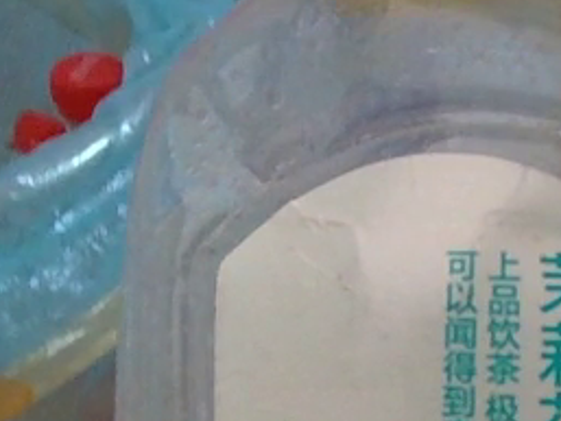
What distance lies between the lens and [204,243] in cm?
6.3

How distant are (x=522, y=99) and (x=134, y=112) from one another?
0.190 meters

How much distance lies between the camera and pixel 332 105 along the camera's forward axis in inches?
2.47

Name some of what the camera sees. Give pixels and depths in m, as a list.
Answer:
- butterfly label (442, 376): 0.057 m

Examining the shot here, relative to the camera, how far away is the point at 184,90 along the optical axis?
2.85 inches

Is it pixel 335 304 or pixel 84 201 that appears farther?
pixel 84 201

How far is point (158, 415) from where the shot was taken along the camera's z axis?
6.4 cm

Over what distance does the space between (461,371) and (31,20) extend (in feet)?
1.267

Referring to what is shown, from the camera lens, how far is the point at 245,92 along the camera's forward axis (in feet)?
0.220

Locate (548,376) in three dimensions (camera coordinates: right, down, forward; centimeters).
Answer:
(1.8, 1.1, 5.5)

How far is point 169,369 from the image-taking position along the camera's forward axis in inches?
2.51

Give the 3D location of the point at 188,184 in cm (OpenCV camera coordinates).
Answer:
(-0.7, -0.2, 6.6)

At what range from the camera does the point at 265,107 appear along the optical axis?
2.57 inches

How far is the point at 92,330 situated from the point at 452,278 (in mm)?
203

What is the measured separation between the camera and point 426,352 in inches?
2.24
